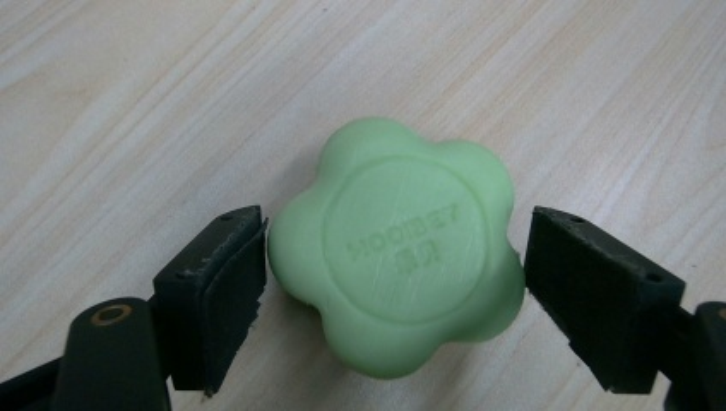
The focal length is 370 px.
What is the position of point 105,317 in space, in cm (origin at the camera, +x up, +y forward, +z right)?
(-1.9, 6.2, -4.4)

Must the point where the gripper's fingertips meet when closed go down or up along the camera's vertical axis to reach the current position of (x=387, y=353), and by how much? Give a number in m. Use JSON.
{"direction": "down", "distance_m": 0.026}

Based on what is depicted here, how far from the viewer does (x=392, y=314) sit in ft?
0.272

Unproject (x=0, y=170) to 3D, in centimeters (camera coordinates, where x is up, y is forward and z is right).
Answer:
(1.1, 11.9, -11.6)

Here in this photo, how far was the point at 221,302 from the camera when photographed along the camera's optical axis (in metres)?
0.070

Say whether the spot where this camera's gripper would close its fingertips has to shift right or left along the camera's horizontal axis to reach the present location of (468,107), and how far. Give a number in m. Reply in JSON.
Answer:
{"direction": "right", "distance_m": 0.027}

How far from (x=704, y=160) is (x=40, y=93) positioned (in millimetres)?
229

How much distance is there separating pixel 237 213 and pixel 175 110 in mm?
59

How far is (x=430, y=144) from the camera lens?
93 millimetres

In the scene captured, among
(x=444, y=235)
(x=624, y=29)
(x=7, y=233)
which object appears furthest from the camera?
(x=624, y=29)

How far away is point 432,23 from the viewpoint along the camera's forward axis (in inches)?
5.26

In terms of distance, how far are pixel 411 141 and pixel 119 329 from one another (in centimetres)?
7.0

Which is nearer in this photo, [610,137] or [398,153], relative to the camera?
[398,153]

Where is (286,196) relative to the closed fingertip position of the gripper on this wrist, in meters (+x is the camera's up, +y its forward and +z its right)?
(0.011, 0.008, -0.034)

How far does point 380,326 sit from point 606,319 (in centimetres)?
4.4

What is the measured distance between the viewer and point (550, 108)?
131 millimetres

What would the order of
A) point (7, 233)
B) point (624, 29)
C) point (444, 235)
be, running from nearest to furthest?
point (444, 235), point (7, 233), point (624, 29)

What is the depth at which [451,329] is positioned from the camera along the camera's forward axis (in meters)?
0.084

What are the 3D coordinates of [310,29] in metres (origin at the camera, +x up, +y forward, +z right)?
(0.062, 0.131, -0.019)

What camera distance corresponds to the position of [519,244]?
4.82 inches

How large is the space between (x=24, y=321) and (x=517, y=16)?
0.192m

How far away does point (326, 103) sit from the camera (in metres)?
0.127

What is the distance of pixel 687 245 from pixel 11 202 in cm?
22.2

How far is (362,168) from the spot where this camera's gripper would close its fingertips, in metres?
0.032

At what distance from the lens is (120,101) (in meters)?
0.124

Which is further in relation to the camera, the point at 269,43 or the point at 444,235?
the point at 269,43
